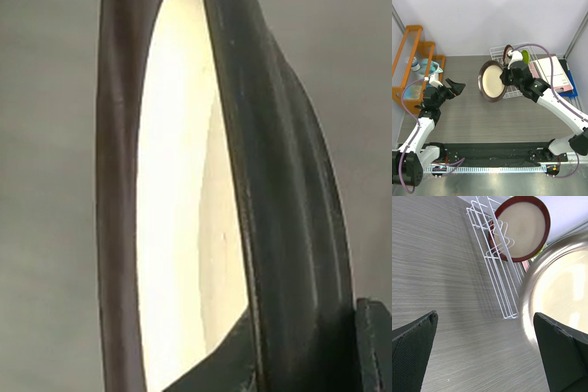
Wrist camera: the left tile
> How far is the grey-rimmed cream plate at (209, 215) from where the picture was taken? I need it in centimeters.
21.2 centimeters
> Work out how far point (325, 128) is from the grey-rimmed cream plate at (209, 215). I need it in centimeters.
25.1 centimeters
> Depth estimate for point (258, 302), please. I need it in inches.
3.6 inches
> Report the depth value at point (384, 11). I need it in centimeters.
44.9 centimeters
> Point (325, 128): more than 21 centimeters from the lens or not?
Yes
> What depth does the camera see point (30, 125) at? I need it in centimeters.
53.8 centimeters
